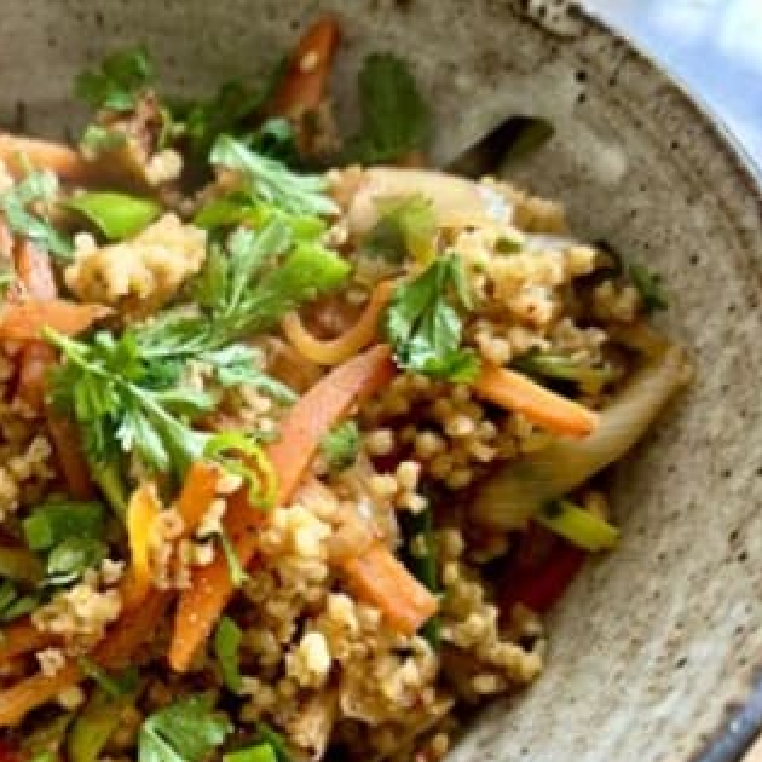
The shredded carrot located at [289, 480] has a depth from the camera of 268 millimeters.
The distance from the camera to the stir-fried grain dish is 267 millimeters.
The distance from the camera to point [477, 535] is 286 millimeters.
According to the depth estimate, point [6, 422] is 282 millimeters from the camera.
